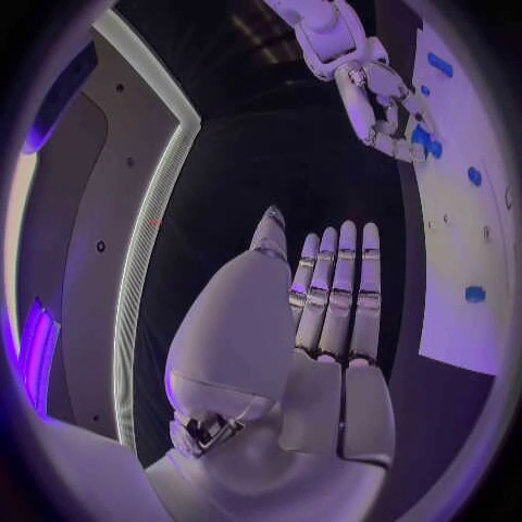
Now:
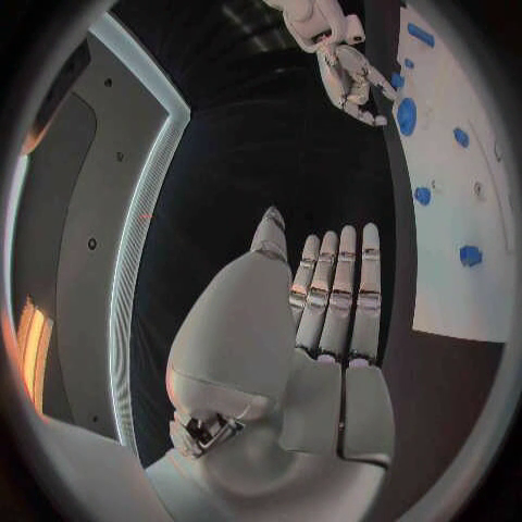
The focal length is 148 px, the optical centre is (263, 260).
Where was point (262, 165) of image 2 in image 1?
[272, 178]
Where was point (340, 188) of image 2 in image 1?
[349, 203]
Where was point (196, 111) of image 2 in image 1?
[206, 120]
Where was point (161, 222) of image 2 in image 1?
[170, 229]
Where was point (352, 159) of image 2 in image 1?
[361, 173]
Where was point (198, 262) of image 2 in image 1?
[206, 271]
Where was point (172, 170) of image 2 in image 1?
[182, 177]
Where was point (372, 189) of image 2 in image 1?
[380, 205]
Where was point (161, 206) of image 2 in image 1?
[170, 212]
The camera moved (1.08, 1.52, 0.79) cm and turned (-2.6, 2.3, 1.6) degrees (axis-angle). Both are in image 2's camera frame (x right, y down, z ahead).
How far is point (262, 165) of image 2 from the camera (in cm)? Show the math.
Same point in image 1: (272, 178)
Lens distortion: too large to triangulate
Depth by eye ~ 76.3 cm
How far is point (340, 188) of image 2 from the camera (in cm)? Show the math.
Same point in image 1: (349, 203)
Lens distortion: too large to triangulate
Depth by eye ~ 59.9 cm
